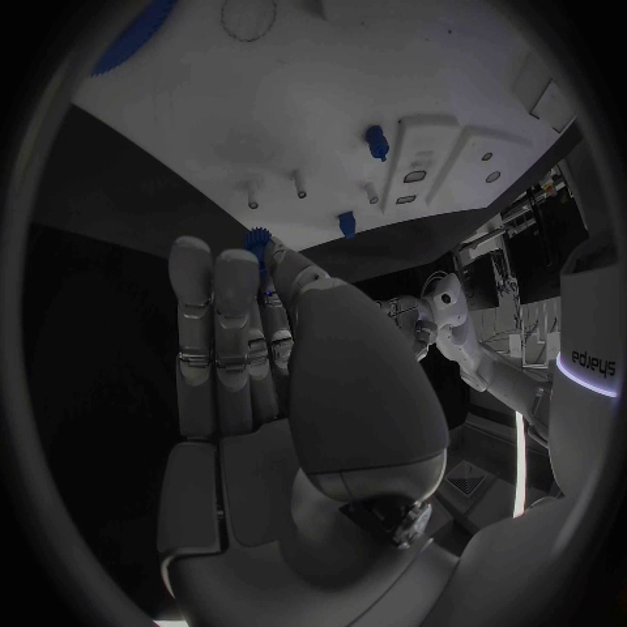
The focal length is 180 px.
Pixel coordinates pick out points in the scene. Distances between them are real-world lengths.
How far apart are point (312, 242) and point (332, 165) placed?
5.13 inches

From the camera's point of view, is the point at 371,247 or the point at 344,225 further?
the point at 371,247

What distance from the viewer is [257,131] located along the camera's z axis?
0.09 meters

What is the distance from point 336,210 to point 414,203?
0.11 meters

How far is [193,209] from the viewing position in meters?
0.13

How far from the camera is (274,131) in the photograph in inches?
3.53

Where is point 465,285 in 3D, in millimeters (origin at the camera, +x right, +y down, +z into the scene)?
(1309, -179, 1114)

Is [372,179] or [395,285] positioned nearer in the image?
[372,179]

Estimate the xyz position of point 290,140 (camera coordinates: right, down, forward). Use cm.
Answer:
(-1.3, -9.6, 9.9)

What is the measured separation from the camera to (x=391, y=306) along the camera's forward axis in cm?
30.4

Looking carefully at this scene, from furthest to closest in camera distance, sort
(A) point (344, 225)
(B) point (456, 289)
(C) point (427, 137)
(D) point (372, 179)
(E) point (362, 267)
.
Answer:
1. (E) point (362, 267)
2. (B) point (456, 289)
3. (A) point (344, 225)
4. (D) point (372, 179)
5. (C) point (427, 137)

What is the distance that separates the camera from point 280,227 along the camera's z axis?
0.665 feet

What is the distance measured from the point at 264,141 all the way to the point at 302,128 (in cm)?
2.6

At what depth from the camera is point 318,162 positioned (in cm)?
12.3

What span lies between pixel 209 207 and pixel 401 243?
361 millimetres

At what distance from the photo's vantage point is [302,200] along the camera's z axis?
166 millimetres

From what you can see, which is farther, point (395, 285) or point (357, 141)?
point (395, 285)

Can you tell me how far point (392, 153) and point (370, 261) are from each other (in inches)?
12.83

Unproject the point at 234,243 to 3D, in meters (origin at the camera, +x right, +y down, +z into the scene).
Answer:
(-0.097, -0.071, 0.208)

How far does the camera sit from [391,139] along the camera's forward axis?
0.10 metres

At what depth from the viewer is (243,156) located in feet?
0.33

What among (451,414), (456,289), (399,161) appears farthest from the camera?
(451,414)

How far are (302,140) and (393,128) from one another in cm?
7.1
